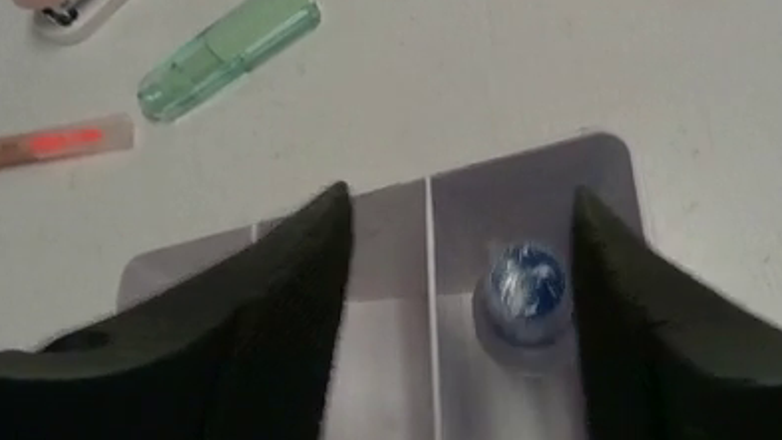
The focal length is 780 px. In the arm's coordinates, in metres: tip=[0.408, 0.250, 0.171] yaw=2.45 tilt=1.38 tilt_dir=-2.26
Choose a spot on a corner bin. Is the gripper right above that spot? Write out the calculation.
Corner bin: at (542, 176)
Spot straight below the gripper: (478, 357)
Gap right in the picture ≈ 0.018 m
Gap up in the picture ≈ 0.019 m
Picture right, in the arm's axes = (cos(yaw), sin(yaw)) = (cos(2.45), sin(2.45)) = (-0.770, 0.638)
Picture up, in the arm's axes = (-sin(yaw), cos(yaw)) = (-0.638, -0.770)
Move = gap right * picture right + gap up * picture up = 0.018 * (-0.770, 0.638) + 0.019 * (-0.638, -0.770) = (-0.026, -0.003) m
Target = tip + move = (0.408, 0.250) + (-0.026, -0.003) = (0.382, 0.247) m
Length of the move = sqrt((-0.026)^2 + (-0.003)^2) = 0.026 m
Lined up (within 0.02 m)? 0.026 >= 0.02, so no
